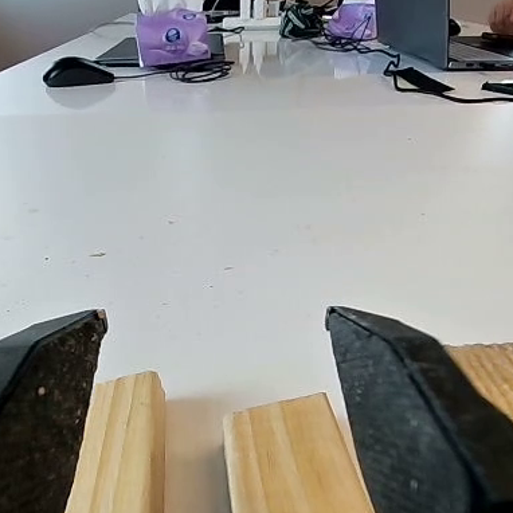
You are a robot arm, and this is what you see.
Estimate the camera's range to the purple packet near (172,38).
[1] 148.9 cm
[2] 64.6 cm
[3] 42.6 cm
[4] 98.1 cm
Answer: 2
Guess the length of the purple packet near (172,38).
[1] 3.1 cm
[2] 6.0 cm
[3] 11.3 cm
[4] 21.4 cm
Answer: 3
